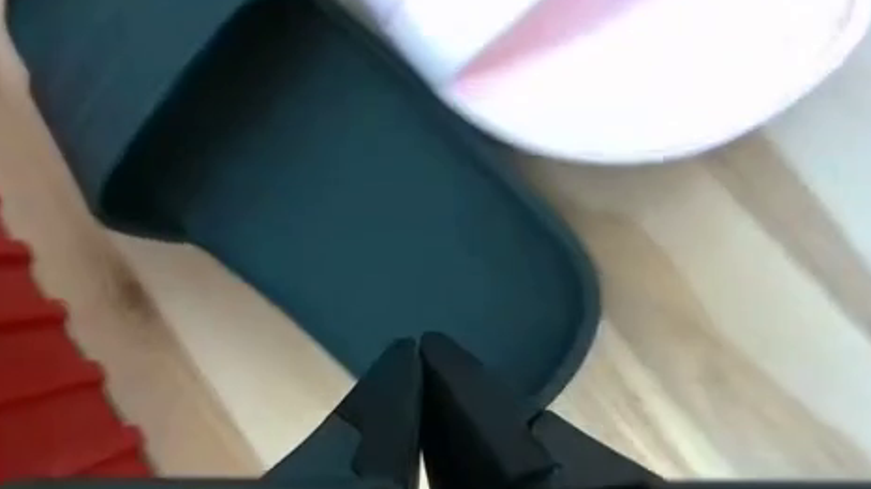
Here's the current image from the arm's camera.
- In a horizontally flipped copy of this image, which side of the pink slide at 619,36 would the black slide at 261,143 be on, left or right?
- right
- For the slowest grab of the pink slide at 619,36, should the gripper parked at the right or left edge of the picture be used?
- left
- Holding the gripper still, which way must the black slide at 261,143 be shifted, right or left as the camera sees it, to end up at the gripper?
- right
